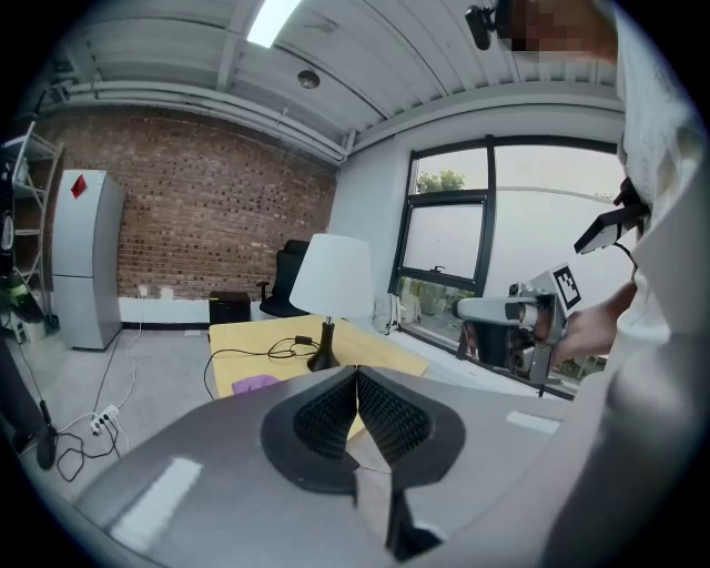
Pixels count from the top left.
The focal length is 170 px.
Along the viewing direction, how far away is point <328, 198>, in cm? 238.5cm.
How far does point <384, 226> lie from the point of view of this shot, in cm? 173.2cm.
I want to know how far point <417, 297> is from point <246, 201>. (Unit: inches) 91.3in.
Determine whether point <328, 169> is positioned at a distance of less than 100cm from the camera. No.
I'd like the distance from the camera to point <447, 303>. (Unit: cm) 160.0cm.
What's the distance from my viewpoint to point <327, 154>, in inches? 77.9in.
